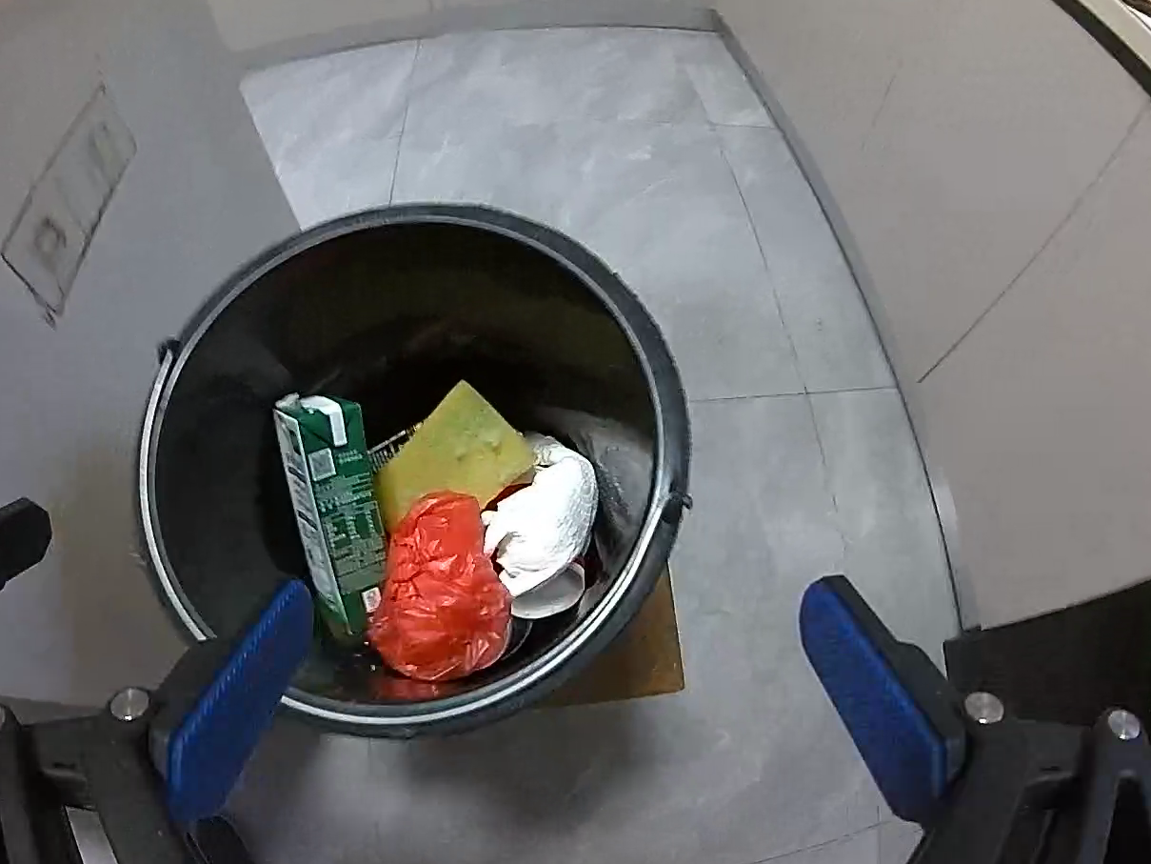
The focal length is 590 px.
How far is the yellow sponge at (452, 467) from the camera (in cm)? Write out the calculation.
True span ≈ 9.5 cm
Edge pixels: (389, 531), (501, 418)
Span in pixels = √((501 - 389)² + (531 - 418)²) = 159 px
Distance = focal length · true span / span in pixels = 590 · 9.5 / 159 = 35.3 cm
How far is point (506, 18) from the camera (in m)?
1.49
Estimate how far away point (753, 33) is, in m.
1.27
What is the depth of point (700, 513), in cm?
89.3
